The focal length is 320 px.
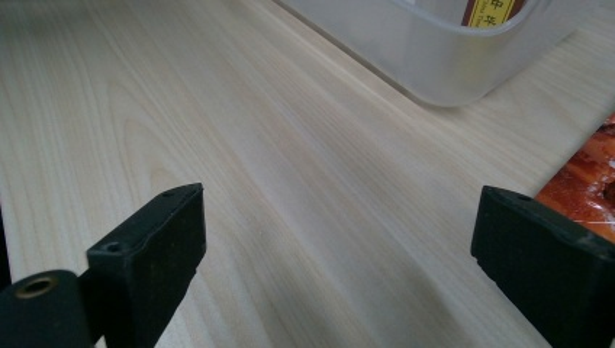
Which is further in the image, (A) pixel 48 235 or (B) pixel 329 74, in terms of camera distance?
(B) pixel 329 74

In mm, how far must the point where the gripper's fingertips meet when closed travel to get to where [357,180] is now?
36

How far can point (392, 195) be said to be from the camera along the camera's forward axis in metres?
0.14

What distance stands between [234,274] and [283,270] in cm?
2.0

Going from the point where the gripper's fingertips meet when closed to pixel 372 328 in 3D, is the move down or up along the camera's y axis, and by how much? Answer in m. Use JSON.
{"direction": "down", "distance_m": 0.048}

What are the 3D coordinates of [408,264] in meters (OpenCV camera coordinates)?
(0.039, 0.035, 0.123)

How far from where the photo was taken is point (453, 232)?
0.13 m

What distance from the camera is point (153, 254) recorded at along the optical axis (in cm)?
6.1

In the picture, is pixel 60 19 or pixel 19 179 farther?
pixel 60 19

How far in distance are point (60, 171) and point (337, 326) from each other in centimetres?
15.7

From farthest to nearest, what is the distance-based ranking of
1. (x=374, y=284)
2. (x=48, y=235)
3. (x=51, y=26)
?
1. (x=51, y=26)
2. (x=48, y=235)
3. (x=374, y=284)

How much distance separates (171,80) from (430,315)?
0.18 meters

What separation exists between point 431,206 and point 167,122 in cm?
14.3

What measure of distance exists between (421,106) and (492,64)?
0.133 feet

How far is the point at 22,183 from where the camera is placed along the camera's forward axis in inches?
6.27

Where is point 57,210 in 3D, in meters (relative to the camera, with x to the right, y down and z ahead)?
(-0.119, 0.018, 0.149)

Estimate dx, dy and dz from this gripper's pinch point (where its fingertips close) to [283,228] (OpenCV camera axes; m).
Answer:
(-0.019, 0.017, 0.023)

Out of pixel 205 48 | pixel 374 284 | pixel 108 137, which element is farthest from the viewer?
pixel 205 48

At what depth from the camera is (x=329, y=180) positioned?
0.15 metres

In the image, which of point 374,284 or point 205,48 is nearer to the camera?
point 374,284

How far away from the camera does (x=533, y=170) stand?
141 millimetres

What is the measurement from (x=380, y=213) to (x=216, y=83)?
12.4 centimetres

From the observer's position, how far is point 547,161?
0.14 metres

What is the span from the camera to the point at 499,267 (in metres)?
0.08

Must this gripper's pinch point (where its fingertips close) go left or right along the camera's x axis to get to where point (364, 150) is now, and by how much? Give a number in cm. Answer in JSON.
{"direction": "right", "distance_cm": 1.9}

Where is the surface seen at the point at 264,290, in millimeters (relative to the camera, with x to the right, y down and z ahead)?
(-16, 45, 122)

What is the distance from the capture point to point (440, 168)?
0.14 m
